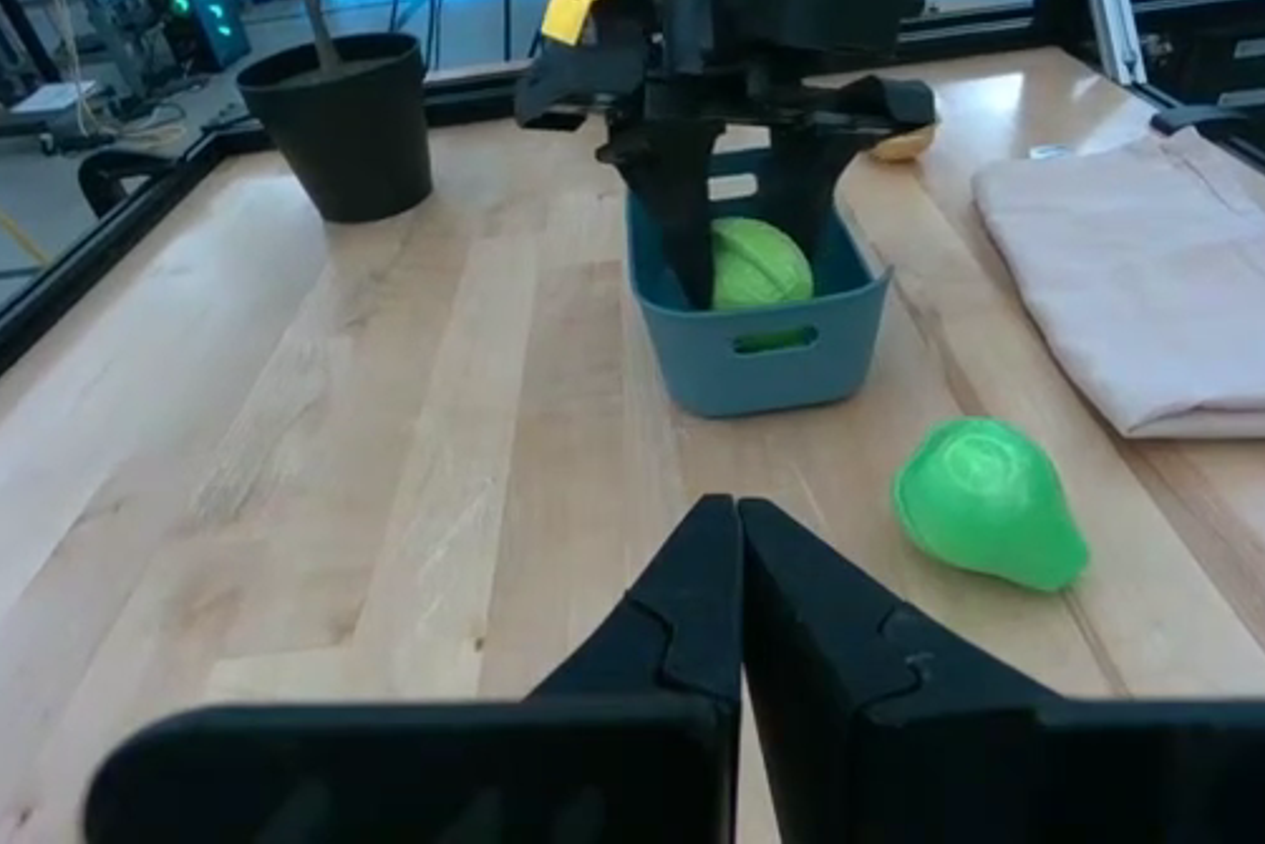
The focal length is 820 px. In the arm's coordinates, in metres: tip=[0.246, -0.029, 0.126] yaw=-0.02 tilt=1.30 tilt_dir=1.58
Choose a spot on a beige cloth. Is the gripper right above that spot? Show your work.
Beige cloth: pixel (1220, 341)
Going straight down, the gripper lands: below the image
Error right in the image ≈ 0.200 m
Error up in the image ≈ 0.202 m
Image right, in the arm's axes = (cos(yaw), sin(yaw)) = (cos(-0.02), sin(-0.02)) = (1.000, -0.020)
Image up, in the arm's axes = (-sin(yaw), cos(yaw)) = (0.020, 1.000)
Move = error right × image right + error up × image up = 0.200 × (1.000, -0.020) + 0.202 × (0.020, 1.000) = (0.204, 0.198) m
New position = tip + move = (0.246, -0.029) + (0.204, 0.198) = (0.450, 0.169) m
Length of the move = √(0.204² + 0.198²) = 0.284 m
Lined up (within 0.02 m)? 0.284 ≥ 0.02, so no
